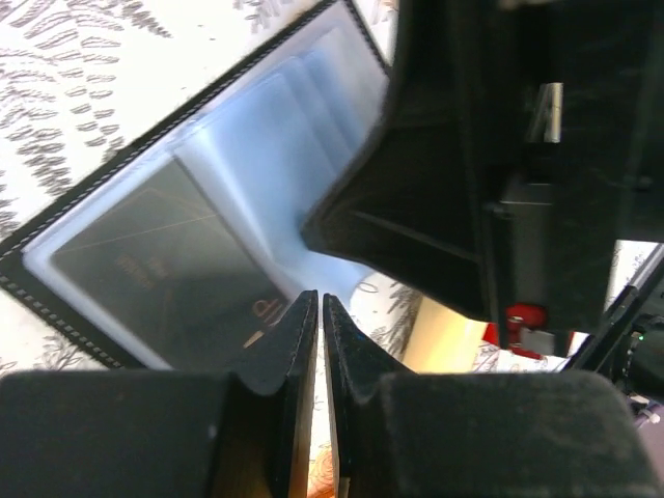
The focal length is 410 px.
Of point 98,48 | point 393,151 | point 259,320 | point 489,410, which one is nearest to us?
point 489,410

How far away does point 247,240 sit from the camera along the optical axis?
0.153m

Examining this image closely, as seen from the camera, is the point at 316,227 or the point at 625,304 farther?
the point at 625,304

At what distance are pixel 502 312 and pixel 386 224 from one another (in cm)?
4.3

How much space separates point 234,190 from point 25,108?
6.6 centimetres

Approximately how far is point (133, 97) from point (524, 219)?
0.124m

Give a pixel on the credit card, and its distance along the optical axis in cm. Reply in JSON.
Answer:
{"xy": [145, 272], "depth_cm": 13.6}

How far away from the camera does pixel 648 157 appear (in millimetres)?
65

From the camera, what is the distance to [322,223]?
5.77 inches

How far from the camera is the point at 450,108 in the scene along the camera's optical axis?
82 millimetres

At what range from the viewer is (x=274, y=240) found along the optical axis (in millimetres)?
159

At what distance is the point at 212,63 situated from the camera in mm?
142

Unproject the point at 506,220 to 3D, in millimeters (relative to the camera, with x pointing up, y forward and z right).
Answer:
(6, 78, 35)

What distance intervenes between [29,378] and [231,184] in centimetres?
11.8

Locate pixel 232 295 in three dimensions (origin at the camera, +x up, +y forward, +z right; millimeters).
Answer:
(-16, 153, -34)

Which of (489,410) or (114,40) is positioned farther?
(114,40)

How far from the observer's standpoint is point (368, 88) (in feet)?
0.560

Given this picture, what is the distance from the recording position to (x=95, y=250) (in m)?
0.128
